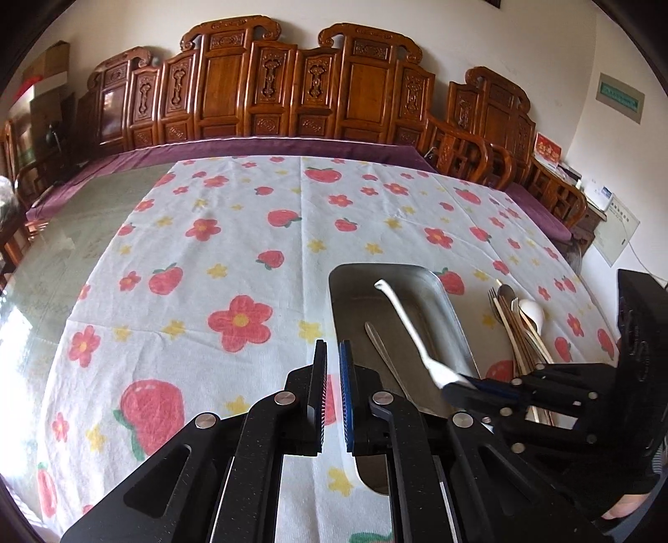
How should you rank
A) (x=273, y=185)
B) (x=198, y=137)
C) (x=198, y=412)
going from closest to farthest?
(x=198, y=412) → (x=273, y=185) → (x=198, y=137)

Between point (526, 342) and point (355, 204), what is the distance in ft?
1.190

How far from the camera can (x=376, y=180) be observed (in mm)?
536

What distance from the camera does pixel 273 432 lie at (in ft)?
0.205

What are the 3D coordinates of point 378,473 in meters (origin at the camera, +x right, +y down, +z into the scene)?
(0.037, 0.156, 0.168)

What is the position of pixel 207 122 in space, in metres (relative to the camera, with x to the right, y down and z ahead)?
(-0.619, -0.792, 0.963)

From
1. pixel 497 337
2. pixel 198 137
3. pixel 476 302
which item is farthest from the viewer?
pixel 198 137

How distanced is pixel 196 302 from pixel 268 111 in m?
1.116

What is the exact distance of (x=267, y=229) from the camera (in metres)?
0.363

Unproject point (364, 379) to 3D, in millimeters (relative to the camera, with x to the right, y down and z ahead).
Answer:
(12, 37, 94)

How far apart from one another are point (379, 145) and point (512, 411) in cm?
123.3

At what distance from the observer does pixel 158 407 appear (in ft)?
0.578

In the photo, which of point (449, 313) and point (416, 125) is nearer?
point (449, 313)

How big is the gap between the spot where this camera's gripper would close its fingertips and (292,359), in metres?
0.118

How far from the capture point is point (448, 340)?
236 millimetres

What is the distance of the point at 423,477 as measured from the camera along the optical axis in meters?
0.045

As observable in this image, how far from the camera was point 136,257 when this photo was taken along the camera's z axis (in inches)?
11.51

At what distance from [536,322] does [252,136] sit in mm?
1269

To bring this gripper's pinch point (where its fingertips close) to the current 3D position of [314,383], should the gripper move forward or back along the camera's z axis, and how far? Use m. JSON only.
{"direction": "back", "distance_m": 0.042}

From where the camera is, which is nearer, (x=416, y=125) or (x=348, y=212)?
(x=348, y=212)

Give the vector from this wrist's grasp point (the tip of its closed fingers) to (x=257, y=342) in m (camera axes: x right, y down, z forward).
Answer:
(-0.075, 0.023, 0.112)

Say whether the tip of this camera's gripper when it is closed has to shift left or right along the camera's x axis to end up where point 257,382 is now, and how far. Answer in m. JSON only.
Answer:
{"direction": "left", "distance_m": 0.069}

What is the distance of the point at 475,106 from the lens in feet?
3.331

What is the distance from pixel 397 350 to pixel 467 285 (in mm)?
171

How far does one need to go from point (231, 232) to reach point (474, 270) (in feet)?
1.239

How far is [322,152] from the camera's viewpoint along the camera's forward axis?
36.50 inches

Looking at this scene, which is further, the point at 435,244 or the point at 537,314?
the point at 435,244
